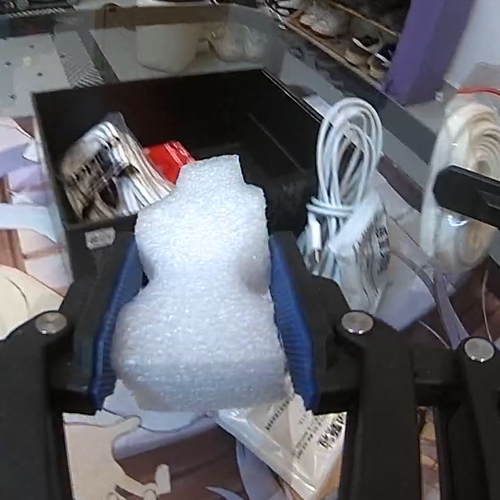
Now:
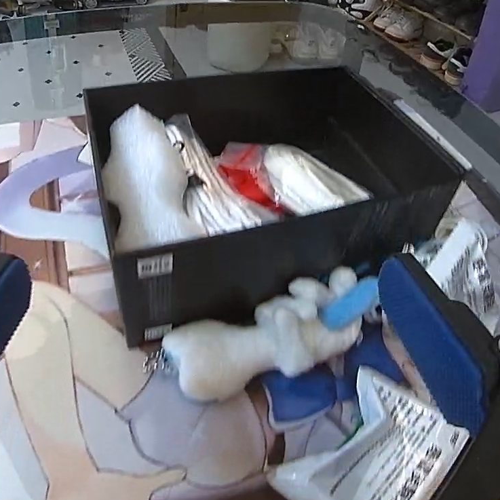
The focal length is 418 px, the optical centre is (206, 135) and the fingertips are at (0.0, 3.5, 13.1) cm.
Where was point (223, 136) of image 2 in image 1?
[154, 131]
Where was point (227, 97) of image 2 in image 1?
[156, 97]
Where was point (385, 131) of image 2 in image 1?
[299, 126]
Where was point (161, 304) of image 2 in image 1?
[107, 272]
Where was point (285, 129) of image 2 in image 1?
[210, 126]
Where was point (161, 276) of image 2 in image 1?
[105, 247]
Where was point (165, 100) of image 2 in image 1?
[100, 100]
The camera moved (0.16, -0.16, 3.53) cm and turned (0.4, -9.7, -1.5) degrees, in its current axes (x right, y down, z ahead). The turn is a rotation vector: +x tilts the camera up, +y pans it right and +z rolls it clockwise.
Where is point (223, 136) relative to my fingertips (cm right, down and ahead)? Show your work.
Match in image 1: (154, 131)
Lens distortion: small
With the camera's turn undone = (154, 131) rotated by (-0.4, 9.7, 1.5) degrees = (225, 134)
Shift in x = 225 - 223 = 2 px, too small to triangulate
Depth by eye: about 26.8 cm
Right of the camera = (x - centre x) * depth / focal length = (223 - 206) * 26.8 / 418 = 1.1 cm
Down from the camera = (y - centre y) * depth / focal length = (136 - 135) * 26.8 / 418 = 0.1 cm
From the fingertips = (right, down, depth) - fingertips = (1.1, 0.1, 26.8) - (0.0, 3.5, 13.1) = (1.1, -3.4, 13.7) cm
Between the fingers? no
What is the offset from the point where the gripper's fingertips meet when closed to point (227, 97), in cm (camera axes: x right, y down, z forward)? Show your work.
Match in image 1: (156, 97)
Lens distortion: small
With the camera's turn undone = (156, 97) rotated by (-0.4, 9.7, 1.5) degrees = (228, 100)
Shift in y = 100 - 97 = 3 px, too small to triangulate
Depth by eye: about 25.5 cm
Right of the camera = (x - centre x) * depth / focal length = (227 - 206) * 25.5 / 418 = 1.3 cm
Down from the camera = (y - centre y) * depth / focal length = (97 - 135) * 25.5 / 418 = -2.3 cm
From the fingertips = (right, down, depth) - fingertips = (1.3, -2.3, 25.5) - (0.0, 3.5, 13.1) = (1.3, -5.8, 12.4) cm
Between the fingers? no
